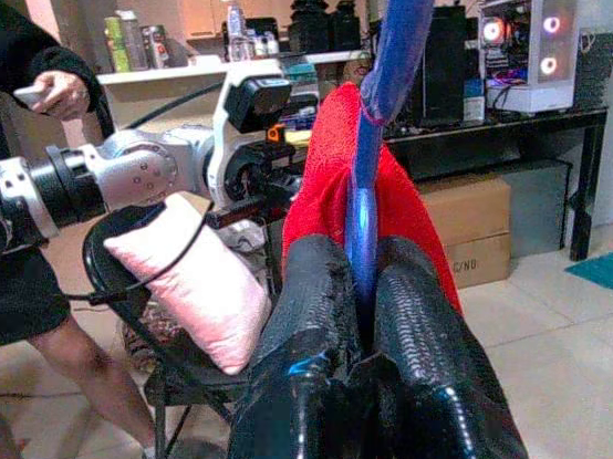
closer one? the pink cushion near (188, 280) / the point at (100, 191)
a) the point at (100, 191)
b) the pink cushion near (188, 280)

a

Which one is farther, camera-wise: the person near (18, 303) or the point at (380, 324)?
a) the point at (380, 324)
b) the person near (18, 303)

b

How much distance separates the camera from the point at (340, 204)?
a) 108 millimeters
b) 476 millimeters
c) 1002 millimeters
d) 226 millimeters

a

depth from camera for the point at (374, 76)
a) 125 millimeters
b) 71 millimeters
c) 220 millimeters
d) 388 millimeters

b

Does the point at (249, 216) appear deeper in the image than the point at (168, 308)?
a) Yes
b) No

b

Tell me the distance between the camera and the point at (297, 257).
a) 38 millimeters
b) 80 millimeters

b

If you measured straight from the person near (18, 303) to the pink cushion near (188, 280) with a ruler, what would you get?
a) 336 millimeters
b) 231 millimeters

a

